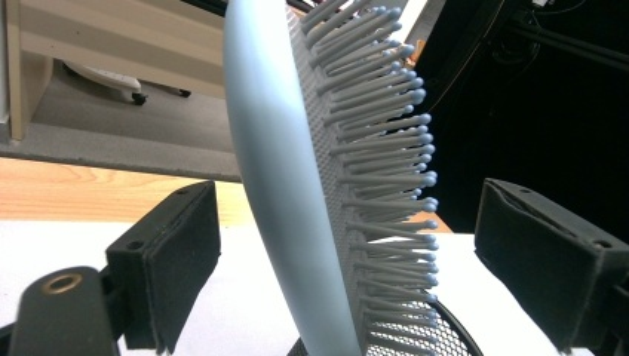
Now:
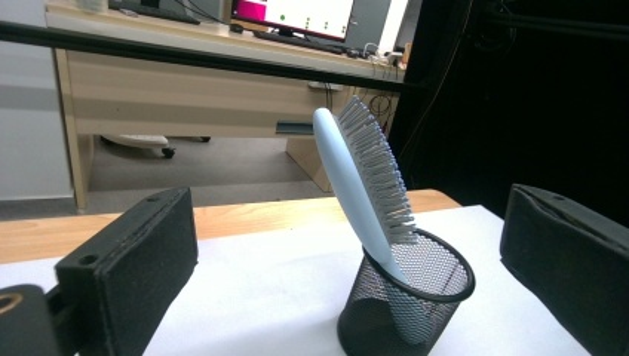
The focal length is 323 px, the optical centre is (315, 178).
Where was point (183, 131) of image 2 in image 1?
[154, 76]
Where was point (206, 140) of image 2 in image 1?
[186, 94]
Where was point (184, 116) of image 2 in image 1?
[159, 59]
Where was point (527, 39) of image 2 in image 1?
[549, 59]
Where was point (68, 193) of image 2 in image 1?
[2, 118]
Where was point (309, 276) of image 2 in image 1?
[230, 310]
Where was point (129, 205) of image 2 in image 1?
[78, 147]
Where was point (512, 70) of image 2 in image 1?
[525, 89]
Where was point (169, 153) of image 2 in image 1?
[140, 100]
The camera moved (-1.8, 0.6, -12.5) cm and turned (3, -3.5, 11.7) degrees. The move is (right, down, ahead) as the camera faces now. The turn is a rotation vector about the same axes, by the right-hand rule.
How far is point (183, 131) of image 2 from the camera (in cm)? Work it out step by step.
In image 1: (154, 76)
Lens distortion: small
Corrected for the turn = (154, 76) rotated by (-3, 3.5, -11.7) degrees = (165, 128)
Parallax in x = 165 − 183 = -18 px
Pixels from centre = 165 − 315 = -150 px
Depth = (focal length × move right − pixels from centre × move ahead) / parallax = (323 × (-1.8) − (-150) × (-12.5)) / (-18) = (-581.4 − 1875) / (-18) = -2456.4 / (-18) = 136.5 cm
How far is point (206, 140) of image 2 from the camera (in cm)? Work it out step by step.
In image 1: (186, 94)
Lens distortion: small
Corrected for the turn = (186, 94) rotated by (-3, 3.5, -11.7) degrees = (197, 138)
Parallax in x = 197 − 206 = -9 px, too small to triangulate
Estimated depth ≈ 212.9 cm
